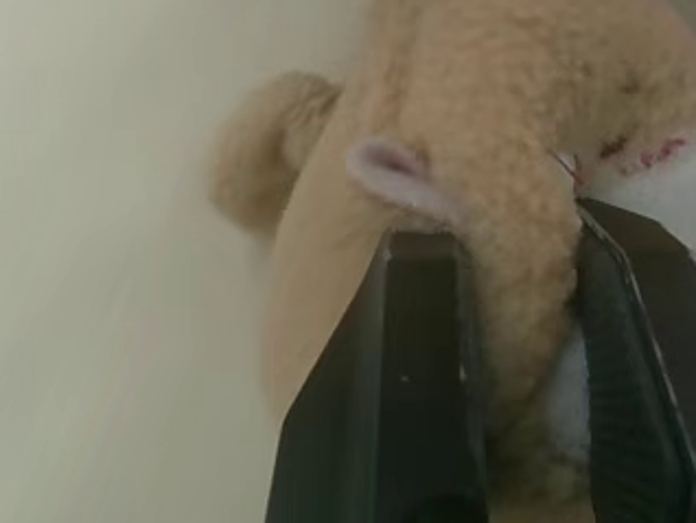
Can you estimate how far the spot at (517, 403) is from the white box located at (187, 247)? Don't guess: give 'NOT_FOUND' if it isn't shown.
NOT_FOUND
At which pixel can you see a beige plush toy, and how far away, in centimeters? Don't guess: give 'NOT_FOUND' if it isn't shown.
(526, 108), 8.7 centimeters
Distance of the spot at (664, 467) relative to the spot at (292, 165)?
7.0 centimeters.
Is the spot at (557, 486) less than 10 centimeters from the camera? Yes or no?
Yes.
